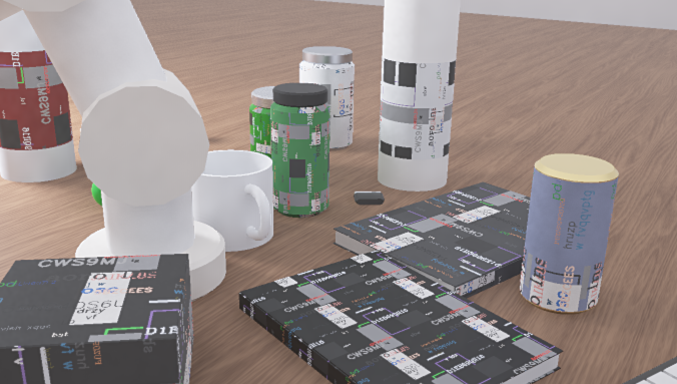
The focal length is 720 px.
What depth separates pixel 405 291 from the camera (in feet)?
1.941

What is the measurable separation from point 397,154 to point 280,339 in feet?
1.225

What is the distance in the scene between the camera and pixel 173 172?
56.1cm

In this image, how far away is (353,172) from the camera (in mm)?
932

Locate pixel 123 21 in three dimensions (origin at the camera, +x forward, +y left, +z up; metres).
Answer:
(0.539, 0.159, 0.126)

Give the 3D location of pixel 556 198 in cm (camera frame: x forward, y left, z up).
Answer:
(55.9, -17.1, -0.5)

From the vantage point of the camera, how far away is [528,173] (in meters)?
0.943

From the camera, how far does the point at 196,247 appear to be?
620mm

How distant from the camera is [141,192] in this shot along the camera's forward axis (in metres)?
0.558

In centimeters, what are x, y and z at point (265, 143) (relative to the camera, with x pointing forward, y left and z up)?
(88.0, 8.9, 5.9)

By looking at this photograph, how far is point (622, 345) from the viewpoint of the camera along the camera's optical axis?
21.47 inches

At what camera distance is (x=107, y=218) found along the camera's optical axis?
1.954 ft

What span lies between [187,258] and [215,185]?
0.166 m

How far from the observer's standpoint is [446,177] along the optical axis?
894 mm

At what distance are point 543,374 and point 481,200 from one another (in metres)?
0.317

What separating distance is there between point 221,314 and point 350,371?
0.145 m
